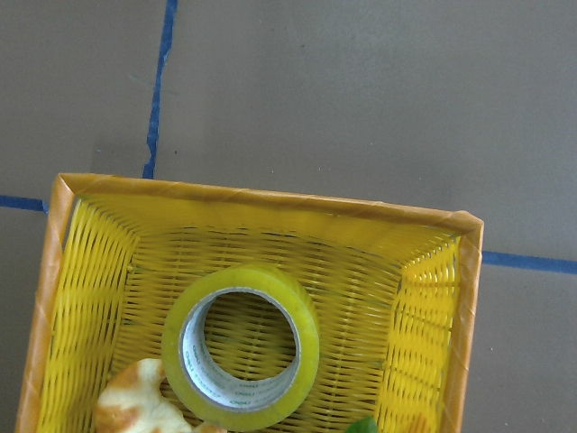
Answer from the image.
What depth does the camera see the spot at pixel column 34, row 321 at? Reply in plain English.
Roughly 27.7 centimeters from the viewpoint.

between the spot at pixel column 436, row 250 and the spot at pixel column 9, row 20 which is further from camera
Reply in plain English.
The spot at pixel column 9, row 20 is the more distant one.

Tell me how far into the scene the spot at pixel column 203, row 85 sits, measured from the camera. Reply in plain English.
Depth: 35.2 centimeters.

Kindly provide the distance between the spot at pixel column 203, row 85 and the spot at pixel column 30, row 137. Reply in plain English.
About 16.0 centimeters.

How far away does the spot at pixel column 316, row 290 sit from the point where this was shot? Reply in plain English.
I'd say 32.6 centimeters.

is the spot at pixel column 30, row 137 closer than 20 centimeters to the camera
No

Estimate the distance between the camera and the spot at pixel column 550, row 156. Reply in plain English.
I'd estimate 32.7 centimeters.

